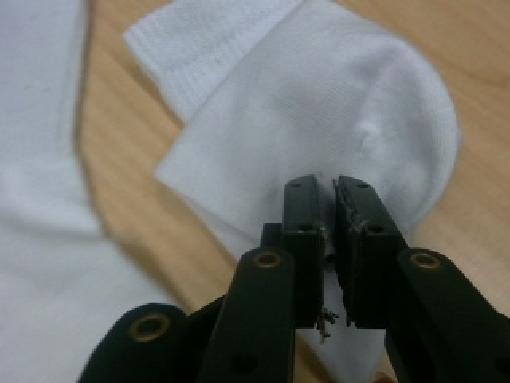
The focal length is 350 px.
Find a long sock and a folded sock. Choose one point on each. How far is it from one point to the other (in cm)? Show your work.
Long sock: at (10, 160), depth ≈ 11.2 cm
Folded sock: at (313, 88), depth ≈ 10.5 cm
Offset across the image ≈ 10.0 cm
Depth offset = 11.2 − 10.5 = 0.7 cm
Distance = √(offset across the image² + depth offset²) = √(10.0² + 0.7²) = 10.0 cm
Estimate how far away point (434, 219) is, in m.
0.111
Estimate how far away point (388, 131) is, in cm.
10.5
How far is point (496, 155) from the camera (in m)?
0.132
